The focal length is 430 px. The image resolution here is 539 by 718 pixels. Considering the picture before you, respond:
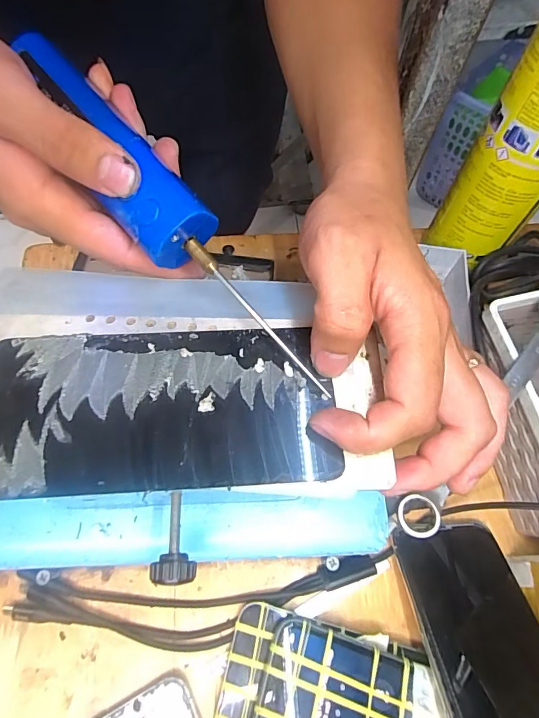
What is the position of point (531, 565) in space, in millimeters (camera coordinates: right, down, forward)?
(156, 124, 268)

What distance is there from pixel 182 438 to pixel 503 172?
0.275 meters

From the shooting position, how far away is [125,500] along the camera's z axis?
22.1cm

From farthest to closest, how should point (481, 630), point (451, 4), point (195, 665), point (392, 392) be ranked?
point (481, 630)
point (195, 665)
point (451, 4)
point (392, 392)

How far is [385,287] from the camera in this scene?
0.597ft

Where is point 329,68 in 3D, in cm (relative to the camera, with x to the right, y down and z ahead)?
(3.4, -16.8, 24.3)

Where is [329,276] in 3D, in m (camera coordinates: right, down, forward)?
(0.024, -0.034, 0.175)

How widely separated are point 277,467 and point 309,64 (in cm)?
23.7

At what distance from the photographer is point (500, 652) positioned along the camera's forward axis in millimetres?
278

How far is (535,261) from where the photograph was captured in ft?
1.212

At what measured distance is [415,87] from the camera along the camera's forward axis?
10.08 inches

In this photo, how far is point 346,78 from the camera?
0.235 m

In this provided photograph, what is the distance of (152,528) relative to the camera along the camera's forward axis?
0.217 meters

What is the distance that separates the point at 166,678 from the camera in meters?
0.252

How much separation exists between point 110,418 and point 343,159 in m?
0.171

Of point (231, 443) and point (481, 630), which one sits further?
point (481, 630)

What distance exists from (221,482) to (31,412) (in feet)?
0.286

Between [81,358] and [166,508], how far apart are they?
0.289ft

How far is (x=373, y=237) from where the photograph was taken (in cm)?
18.1

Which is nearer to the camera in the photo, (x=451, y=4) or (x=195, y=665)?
(x=451, y=4)

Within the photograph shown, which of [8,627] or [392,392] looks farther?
[8,627]

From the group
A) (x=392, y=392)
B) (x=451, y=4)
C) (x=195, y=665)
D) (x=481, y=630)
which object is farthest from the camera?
(x=481, y=630)

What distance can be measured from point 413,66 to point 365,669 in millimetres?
345
